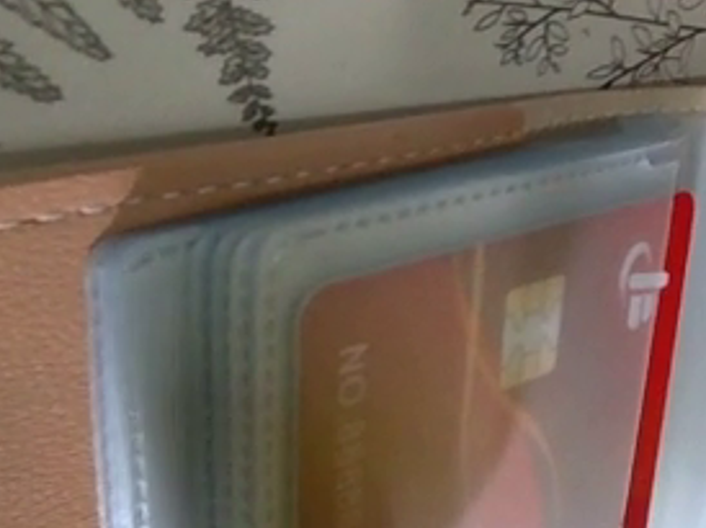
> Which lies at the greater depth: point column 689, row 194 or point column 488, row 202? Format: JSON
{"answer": "point column 689, row 194"}
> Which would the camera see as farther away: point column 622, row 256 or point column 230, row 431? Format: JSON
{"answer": "point column 622, row 256"}
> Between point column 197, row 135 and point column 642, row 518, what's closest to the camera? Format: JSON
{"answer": "point column 197, row 135"}
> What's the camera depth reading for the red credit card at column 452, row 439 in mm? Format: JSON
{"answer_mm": 96}
